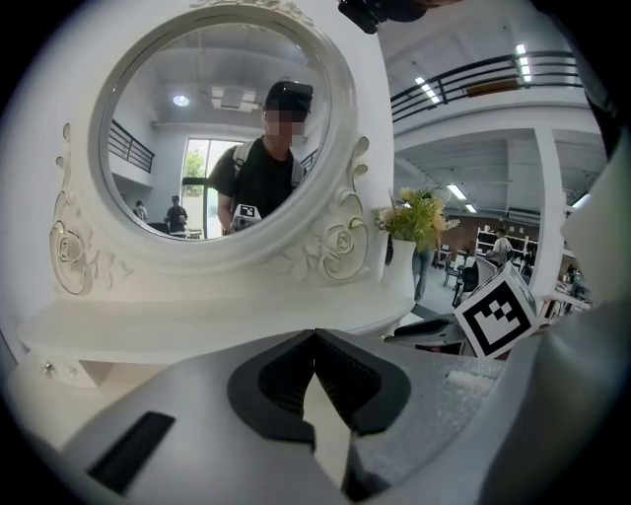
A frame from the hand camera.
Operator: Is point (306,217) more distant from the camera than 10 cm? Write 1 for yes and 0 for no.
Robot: 1
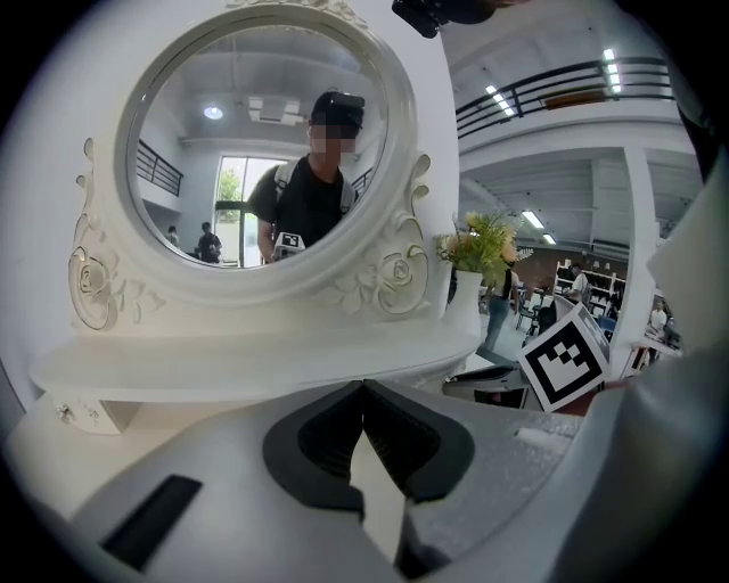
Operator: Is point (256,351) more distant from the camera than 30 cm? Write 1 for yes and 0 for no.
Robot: 0
